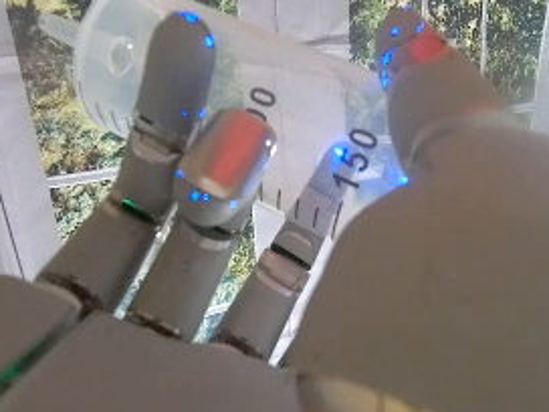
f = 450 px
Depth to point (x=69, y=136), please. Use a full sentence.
Seen from the camera, point (x=69, y=136) lies at a depth of 48.7 cm.
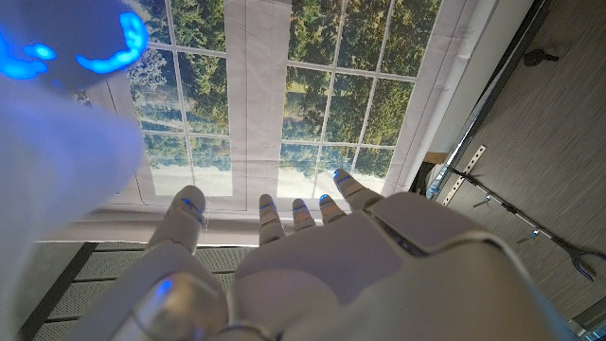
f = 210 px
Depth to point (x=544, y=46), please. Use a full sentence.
Seen from the camera, point (x=544, y=46) lies at a depth of 120.1 cm.
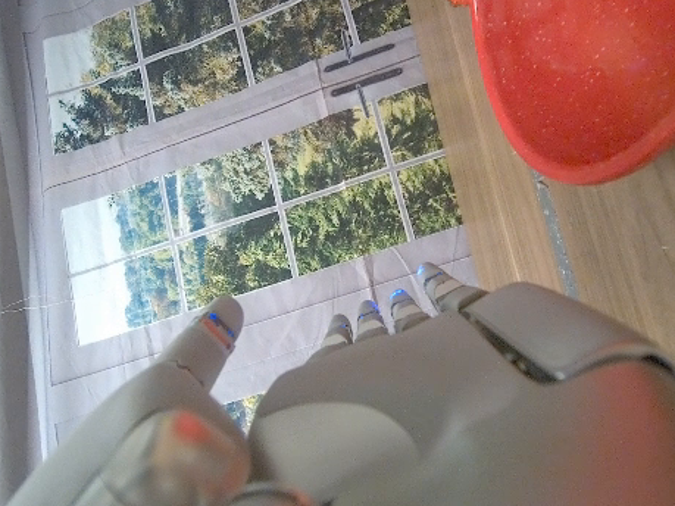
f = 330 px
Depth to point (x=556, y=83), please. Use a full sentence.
Seen from the camera, point (x=556, y=83) lies at a depth of 16.2 cm.
